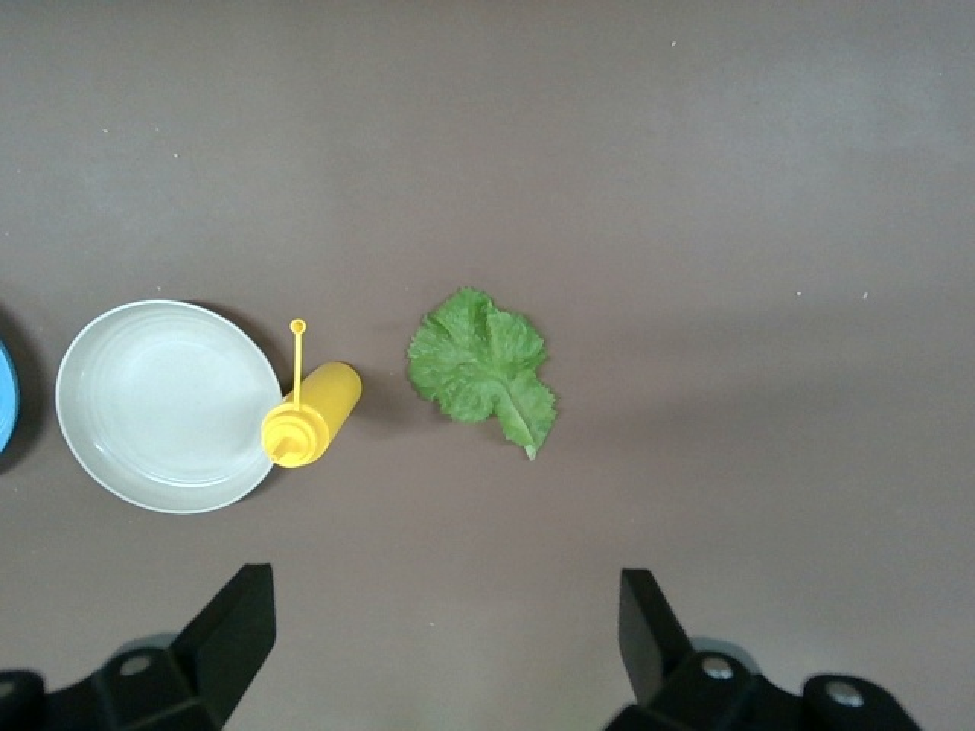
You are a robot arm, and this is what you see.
### Does the lettuce surpass 30cm in width? Answer in JSON.
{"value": false}

### what depth is the lettuce at
(Unit: centimeters) Roughly is fine. Answer in JSON.
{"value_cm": 54}

